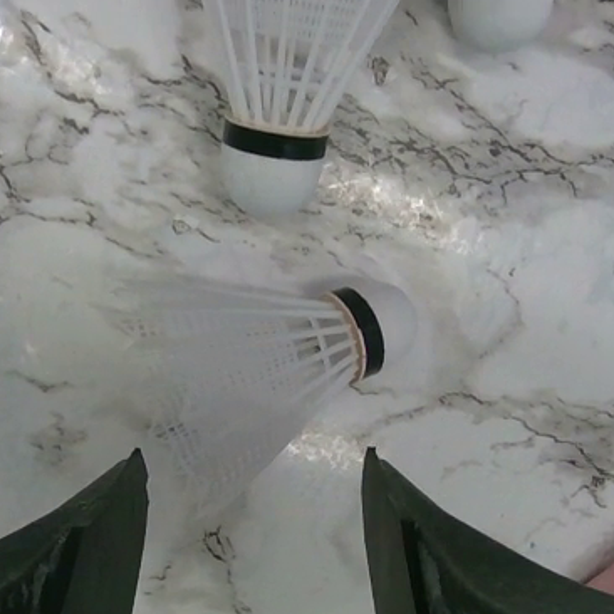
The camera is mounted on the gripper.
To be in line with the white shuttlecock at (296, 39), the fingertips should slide 1.0 centimetres to the right.
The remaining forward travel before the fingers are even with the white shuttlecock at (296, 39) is 7.4 centimetres.
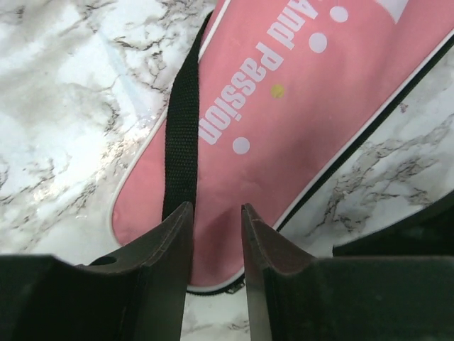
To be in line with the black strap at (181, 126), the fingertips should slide 2.1 centimetres to the left.
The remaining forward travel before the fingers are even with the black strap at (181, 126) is 4.4 centimetres.
